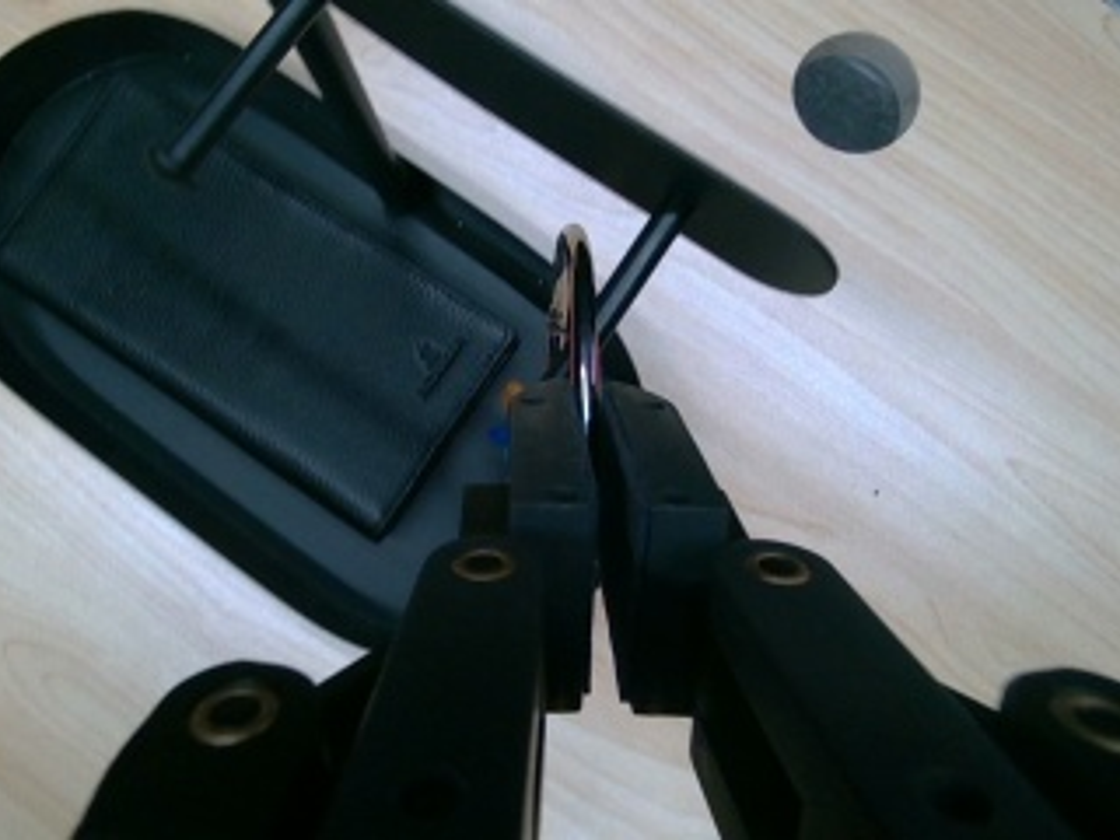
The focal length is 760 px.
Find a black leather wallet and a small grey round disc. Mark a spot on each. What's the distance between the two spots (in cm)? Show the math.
Black leather wallet: at (257, 278), depth ≈ 30.3 cm
Small grey round disc: at (855, 92), depth ≈ 30.1 cm
Offset in the image plane ≈ 25.0 cm
Depth offset = 30.3 - 30.1 = 0.2 cm
Straight-line distance = √(offset in the image plane² + depth offset²) = √(25.0² + 0.2²) = 25.0 cm
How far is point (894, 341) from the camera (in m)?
0.296
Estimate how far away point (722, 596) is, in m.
0.071
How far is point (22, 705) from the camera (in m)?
0.299
